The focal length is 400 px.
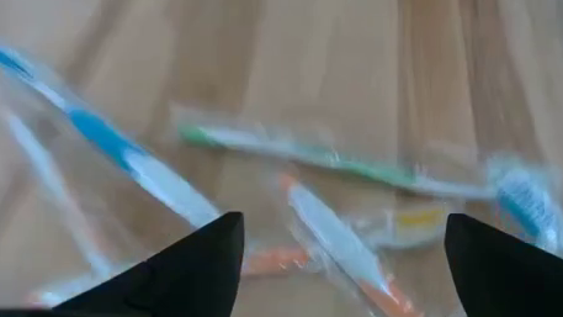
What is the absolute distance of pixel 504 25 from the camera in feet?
0.864

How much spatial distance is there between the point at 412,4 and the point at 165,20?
168mm

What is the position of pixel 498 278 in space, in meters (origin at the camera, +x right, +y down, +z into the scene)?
(0.044, 0.024, 0.078)

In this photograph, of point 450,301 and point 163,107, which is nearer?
point 450,301

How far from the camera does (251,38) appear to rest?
0.256 meters

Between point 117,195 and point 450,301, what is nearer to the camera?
point 450,301

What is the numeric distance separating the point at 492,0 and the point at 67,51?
28.6 centimetres

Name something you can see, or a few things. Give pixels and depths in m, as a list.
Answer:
- orange toothbrush (344, 244): 0.179 m

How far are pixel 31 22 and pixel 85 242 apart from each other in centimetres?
16.2

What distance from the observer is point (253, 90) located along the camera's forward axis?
23.3 cm

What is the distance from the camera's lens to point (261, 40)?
255 millimetres

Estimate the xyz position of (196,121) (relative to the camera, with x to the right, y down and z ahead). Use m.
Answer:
(-0.046, -0.020, 0.221)

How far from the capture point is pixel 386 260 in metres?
0.178

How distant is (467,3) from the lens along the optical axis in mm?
276

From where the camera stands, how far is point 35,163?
0.208m

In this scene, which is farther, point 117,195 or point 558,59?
point 558,59

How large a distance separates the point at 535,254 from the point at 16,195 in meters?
0.215

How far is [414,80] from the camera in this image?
0.776 feet
